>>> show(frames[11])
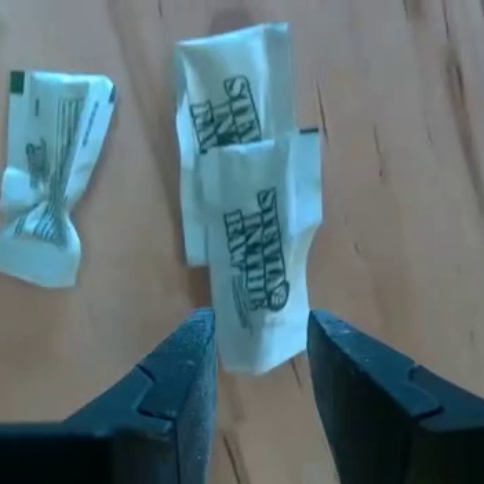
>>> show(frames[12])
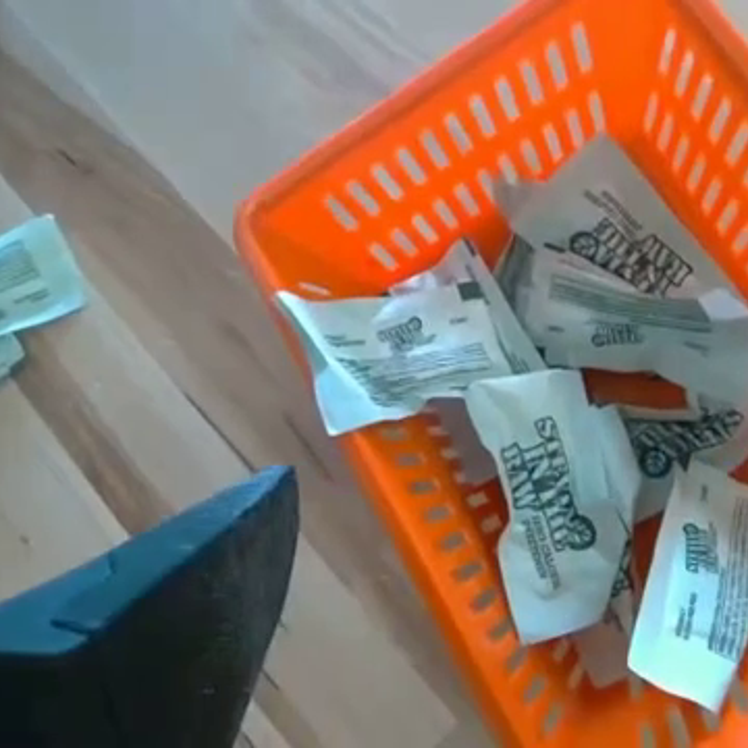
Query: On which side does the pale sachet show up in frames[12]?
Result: Right.
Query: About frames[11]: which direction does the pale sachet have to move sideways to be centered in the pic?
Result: Right.
